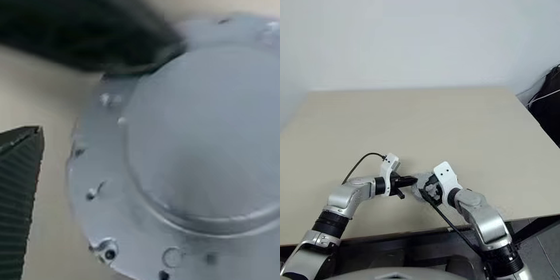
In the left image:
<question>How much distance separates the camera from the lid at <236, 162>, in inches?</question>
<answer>approximately 5.6 inches</answer>
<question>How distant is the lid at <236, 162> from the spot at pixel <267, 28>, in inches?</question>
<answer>approximately 1.9 inches</answer>
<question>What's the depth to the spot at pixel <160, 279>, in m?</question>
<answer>approximately 0.139 metres</answer>
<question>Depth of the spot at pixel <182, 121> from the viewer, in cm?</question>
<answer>approximately 14.9 centimetres</answer>
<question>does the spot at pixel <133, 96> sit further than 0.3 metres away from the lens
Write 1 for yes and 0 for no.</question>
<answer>0</answer>
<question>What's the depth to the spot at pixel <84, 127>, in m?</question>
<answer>approximately 0.160 metres</answer>
